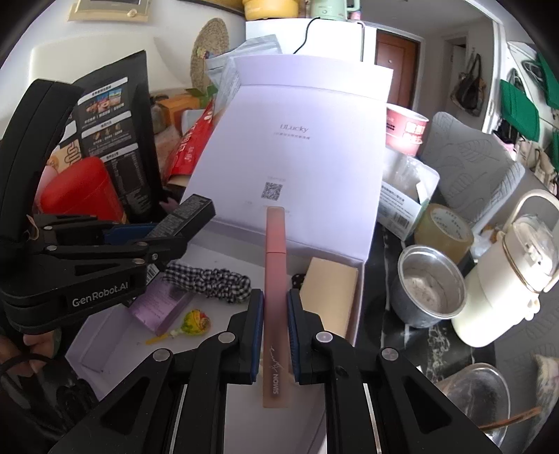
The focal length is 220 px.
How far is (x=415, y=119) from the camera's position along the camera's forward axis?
0.242 meters

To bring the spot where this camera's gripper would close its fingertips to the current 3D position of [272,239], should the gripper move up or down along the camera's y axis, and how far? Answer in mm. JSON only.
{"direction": "up", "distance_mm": 36}

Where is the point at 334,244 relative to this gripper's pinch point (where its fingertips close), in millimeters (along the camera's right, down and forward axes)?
(57, -31, 74)

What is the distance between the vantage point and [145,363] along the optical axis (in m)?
0.058

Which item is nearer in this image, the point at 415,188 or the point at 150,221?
the point at 415,188

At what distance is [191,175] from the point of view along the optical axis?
10.47 inches

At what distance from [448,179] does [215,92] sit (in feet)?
2.169

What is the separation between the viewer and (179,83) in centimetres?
36.9

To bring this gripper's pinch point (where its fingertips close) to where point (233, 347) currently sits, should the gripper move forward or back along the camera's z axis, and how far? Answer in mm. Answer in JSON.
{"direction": "back", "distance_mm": 54}

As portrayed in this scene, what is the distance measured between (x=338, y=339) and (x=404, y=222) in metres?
0.272

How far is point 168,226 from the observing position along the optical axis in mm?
164

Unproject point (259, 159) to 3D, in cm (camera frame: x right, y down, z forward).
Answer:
(-1.8, -9.1, 23.7)

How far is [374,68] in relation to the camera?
0.187 meters

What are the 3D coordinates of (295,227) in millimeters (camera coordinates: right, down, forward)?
(20, -11, 214)

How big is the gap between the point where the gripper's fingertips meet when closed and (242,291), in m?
0.087

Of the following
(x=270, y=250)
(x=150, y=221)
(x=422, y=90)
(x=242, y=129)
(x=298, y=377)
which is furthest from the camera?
(x=422, y=90)

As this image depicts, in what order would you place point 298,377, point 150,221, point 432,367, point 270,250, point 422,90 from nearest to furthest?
point 298,377, point 270,250, point 432,367, point 150,221, point 422,90

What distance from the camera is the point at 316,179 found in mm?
219

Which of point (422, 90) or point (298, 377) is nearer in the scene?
point (298, 377)

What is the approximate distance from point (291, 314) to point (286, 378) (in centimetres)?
3.6

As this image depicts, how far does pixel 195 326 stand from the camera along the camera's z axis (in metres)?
0.178

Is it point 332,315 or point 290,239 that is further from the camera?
point 290,239

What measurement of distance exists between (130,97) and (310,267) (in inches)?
12.26

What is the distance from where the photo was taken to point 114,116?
19.7cm

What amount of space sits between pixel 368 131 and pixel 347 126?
2.6 centimetres

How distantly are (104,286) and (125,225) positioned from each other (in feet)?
0.293

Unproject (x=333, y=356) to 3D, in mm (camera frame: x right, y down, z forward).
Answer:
(21, 42, 67)
